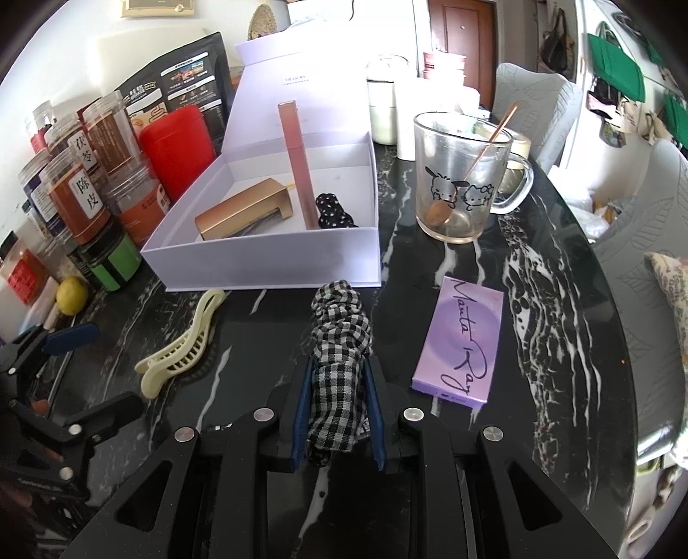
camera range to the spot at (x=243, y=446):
0.06 metres.
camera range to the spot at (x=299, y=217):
0.28 metres.
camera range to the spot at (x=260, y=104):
0.33 metres.
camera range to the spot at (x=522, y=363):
0.15 metres.
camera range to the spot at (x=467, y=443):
0.07 metres.
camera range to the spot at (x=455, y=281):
0.19 metres.
